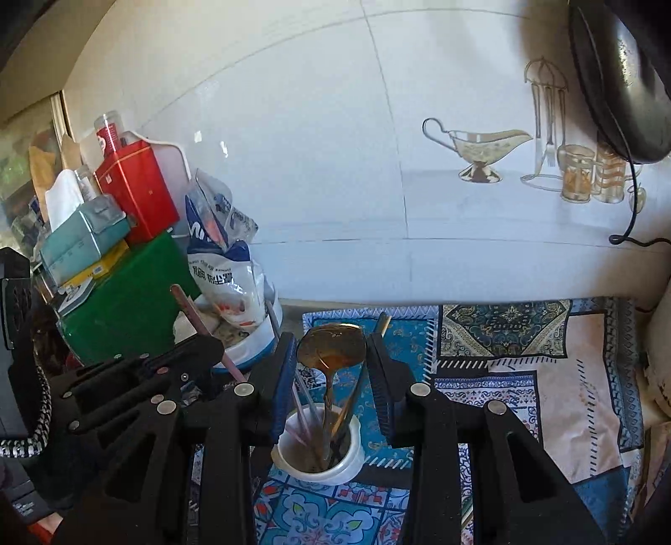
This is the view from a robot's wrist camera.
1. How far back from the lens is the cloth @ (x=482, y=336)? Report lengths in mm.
363 mm
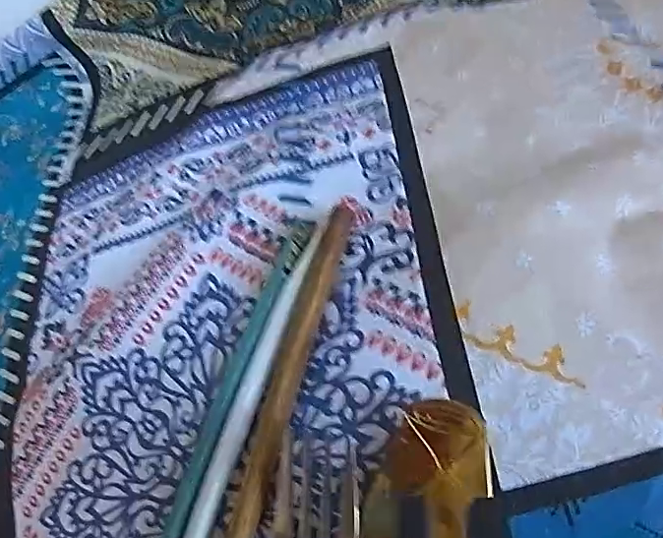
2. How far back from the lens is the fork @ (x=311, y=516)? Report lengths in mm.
152 mm
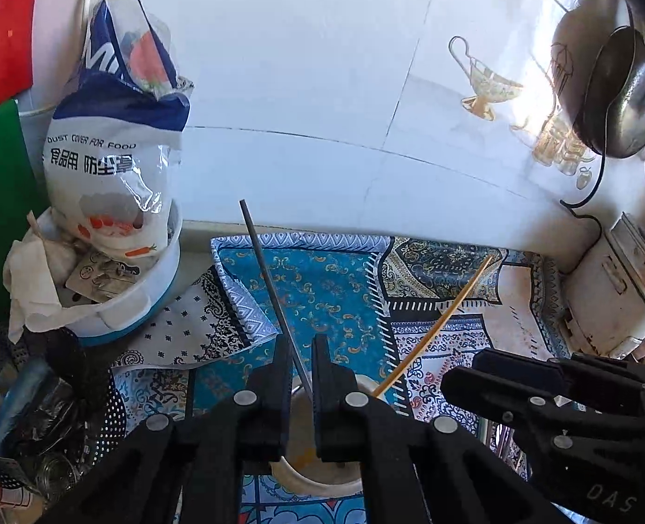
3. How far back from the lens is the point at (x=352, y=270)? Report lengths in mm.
395 mm
